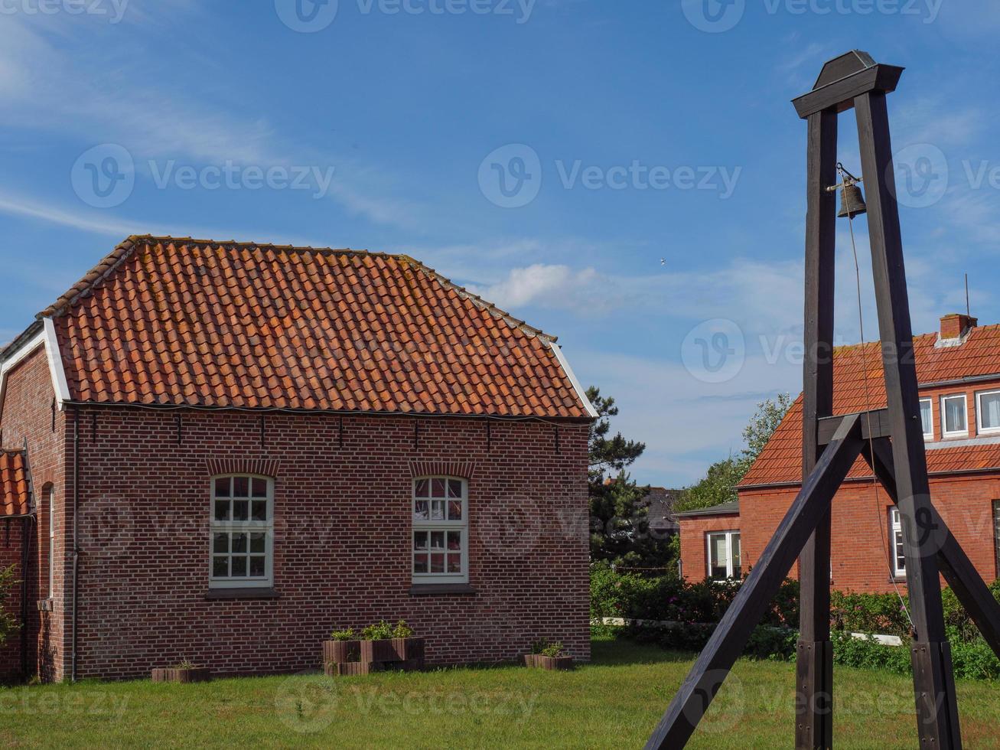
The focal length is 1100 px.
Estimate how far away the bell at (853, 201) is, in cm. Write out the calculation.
Endpoints: (850, 183), (850, 219)
True size ≈ 27.7 cm
Size in the image = 219 - 183 = 36 px
Distance = focal length × true size / size in the image = 1100 × 27.7 / 36 = 846.4 cm
